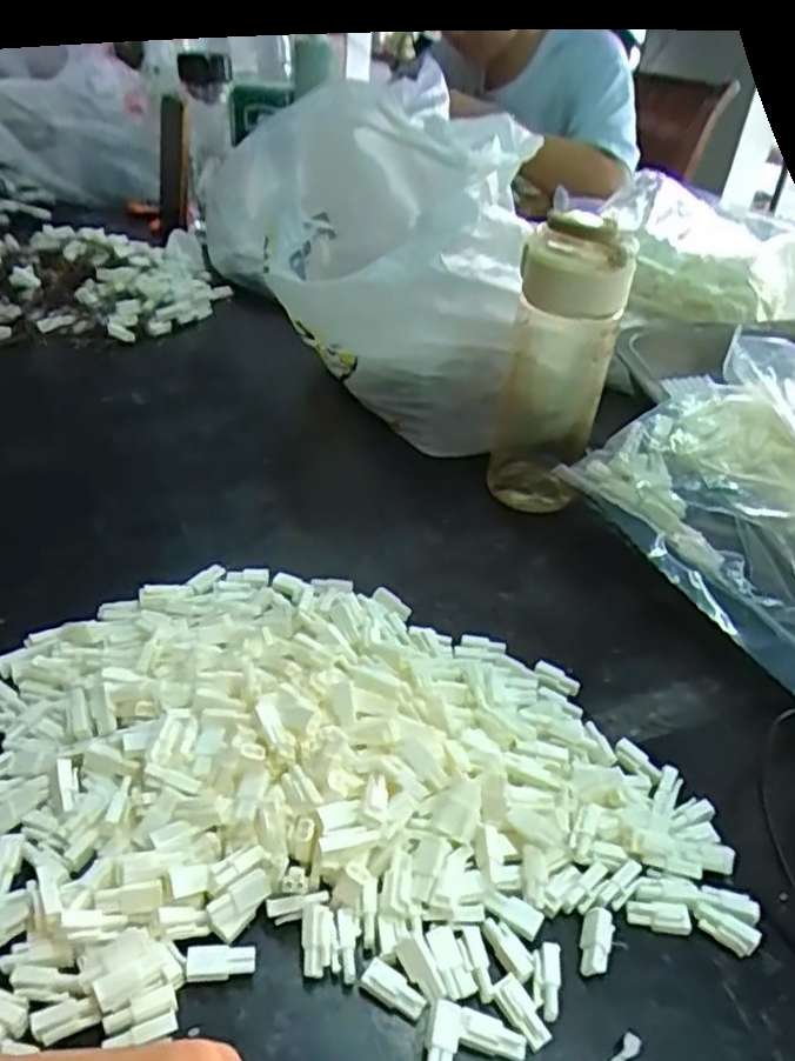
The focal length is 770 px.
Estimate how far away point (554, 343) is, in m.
0.510
